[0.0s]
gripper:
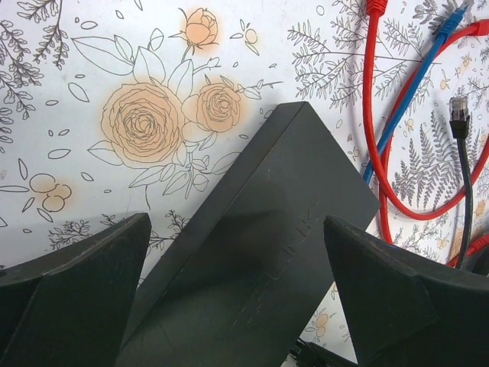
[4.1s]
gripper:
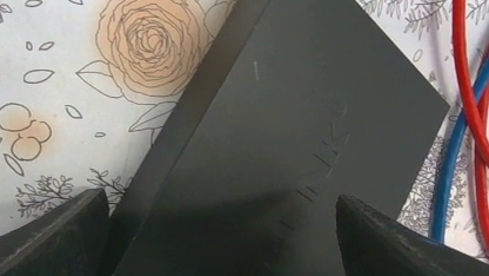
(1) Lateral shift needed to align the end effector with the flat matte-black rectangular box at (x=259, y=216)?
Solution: Right by 0.5 inches.
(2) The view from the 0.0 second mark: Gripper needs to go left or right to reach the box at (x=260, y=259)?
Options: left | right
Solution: right
